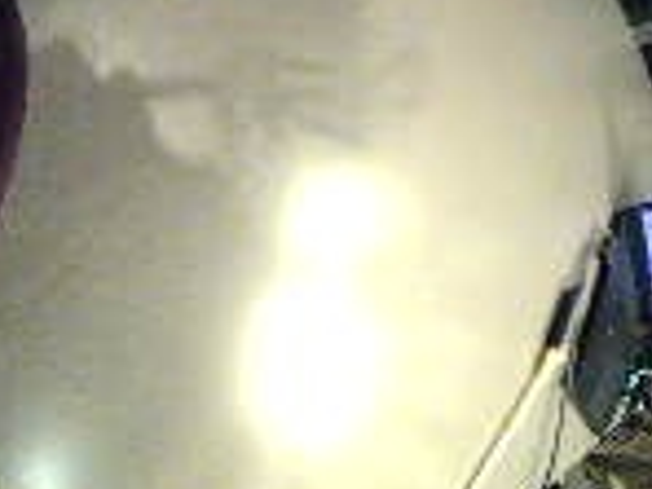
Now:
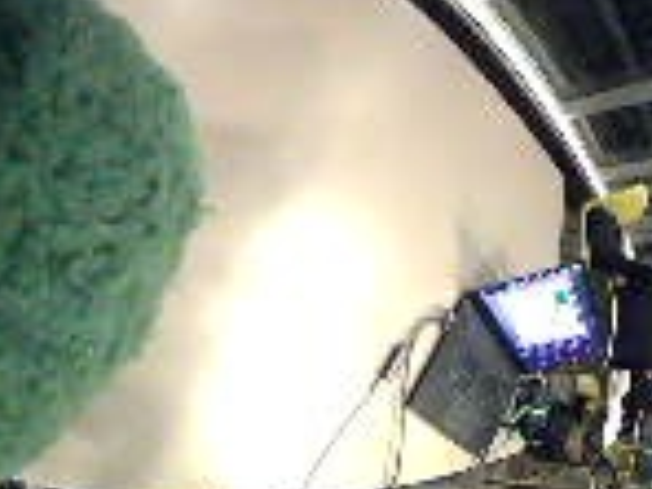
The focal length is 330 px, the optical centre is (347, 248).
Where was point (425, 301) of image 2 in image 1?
[588, 216]
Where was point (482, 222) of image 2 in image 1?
[618, 117]
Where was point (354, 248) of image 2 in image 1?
[517, 101]
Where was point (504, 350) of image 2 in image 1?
[639, 295]
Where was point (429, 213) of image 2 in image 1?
[581, 81]
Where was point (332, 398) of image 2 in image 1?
[489, 394]
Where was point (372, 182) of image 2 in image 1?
[520, 5]
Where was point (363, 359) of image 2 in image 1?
[532, 313]
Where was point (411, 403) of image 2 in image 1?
[575, 380]
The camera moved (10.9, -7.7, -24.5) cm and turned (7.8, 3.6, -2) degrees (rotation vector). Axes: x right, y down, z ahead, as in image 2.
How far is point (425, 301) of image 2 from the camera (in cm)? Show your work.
Match in image 1: (588, 216)
Lens distortion: too large to triangulate
Depth by eye ≈ 58.0 cm
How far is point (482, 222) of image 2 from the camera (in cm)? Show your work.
Match in image 1: (618, 117)
Lens distortion: too large to triangulate
Depth by eye ≈ 70.3 cm
